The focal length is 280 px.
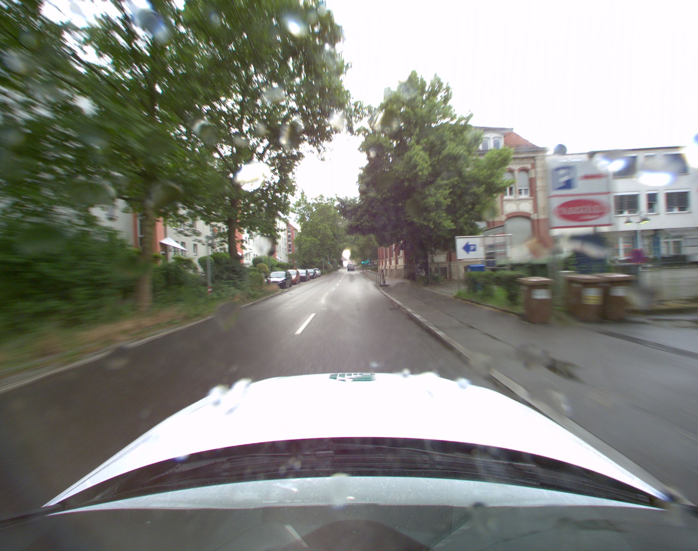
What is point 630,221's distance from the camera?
2312 cm

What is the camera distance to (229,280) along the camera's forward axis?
14.7 m

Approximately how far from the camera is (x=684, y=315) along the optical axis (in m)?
6.64

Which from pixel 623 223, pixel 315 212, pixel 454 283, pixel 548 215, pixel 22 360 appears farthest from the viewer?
pixel 315 212

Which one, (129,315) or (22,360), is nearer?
(22,360)

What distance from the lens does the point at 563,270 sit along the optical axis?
322 inches

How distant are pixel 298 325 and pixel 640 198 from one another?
31003 mm

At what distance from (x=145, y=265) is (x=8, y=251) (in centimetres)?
331

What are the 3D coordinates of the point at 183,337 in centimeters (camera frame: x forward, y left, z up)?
(672, 395, -145)

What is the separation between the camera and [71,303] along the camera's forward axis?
21.4 feet

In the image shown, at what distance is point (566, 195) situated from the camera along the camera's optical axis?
6.96 meters

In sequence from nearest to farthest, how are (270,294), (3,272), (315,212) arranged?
(3,272)
(270,294)
(315,212)

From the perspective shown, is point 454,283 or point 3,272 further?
point 454,283

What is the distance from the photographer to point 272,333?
689cm

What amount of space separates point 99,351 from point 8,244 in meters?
2.69

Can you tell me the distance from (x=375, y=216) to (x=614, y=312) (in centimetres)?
1325

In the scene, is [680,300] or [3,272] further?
[680,300]

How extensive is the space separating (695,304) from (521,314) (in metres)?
4.37

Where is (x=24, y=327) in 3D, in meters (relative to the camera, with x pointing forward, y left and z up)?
(5.75, 6.62, -1.05)

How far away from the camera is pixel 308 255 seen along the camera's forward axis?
5898 cm

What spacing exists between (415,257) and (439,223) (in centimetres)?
440

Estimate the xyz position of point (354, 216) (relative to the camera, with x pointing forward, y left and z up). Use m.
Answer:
(18.54, -0.40, 3.88)

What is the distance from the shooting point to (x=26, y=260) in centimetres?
528
